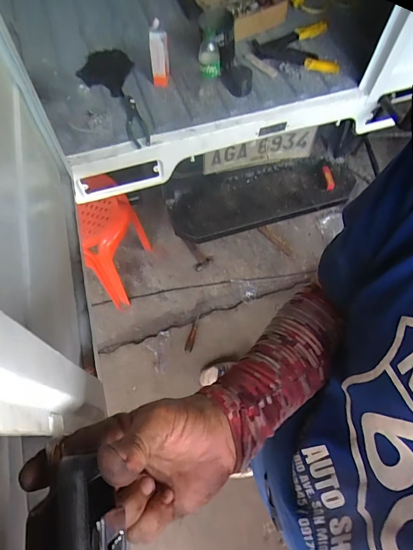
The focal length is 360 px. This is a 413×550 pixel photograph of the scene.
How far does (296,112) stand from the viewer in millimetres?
1014

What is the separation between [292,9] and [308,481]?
1.26m

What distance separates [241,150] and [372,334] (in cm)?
97.5

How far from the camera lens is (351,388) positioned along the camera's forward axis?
289 mm

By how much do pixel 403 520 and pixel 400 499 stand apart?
0.01m

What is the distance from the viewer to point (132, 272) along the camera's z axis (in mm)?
1506

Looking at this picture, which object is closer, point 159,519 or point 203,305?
point 159,519

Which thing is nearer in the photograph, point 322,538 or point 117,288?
point 322,538

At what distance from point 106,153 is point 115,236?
306 millimetres

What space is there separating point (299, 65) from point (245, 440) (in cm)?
106.1

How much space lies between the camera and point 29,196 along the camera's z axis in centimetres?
97.7

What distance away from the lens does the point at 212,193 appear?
1.23 m

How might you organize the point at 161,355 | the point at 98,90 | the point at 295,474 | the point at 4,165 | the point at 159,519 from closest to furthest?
the point at 159,519 < the point at 295,474 < the point at 4,165 < the point at 98,90 < the point at 161,355

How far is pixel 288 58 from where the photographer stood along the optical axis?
3.405 ft

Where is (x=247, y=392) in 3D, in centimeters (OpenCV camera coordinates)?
(3.3, 9.5, 29.2)

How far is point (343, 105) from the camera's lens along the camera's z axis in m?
1.04

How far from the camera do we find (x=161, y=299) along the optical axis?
1.48m

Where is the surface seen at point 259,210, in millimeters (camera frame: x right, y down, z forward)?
(171, -209, 1178)

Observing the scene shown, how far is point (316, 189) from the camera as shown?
1.22 metres

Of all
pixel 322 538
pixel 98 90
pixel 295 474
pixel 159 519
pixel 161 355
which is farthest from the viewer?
pixel 161 355

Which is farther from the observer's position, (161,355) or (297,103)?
(161,355)

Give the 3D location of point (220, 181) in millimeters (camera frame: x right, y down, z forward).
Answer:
(47, -321, 1240)

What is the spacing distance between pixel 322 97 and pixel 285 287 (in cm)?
73.6
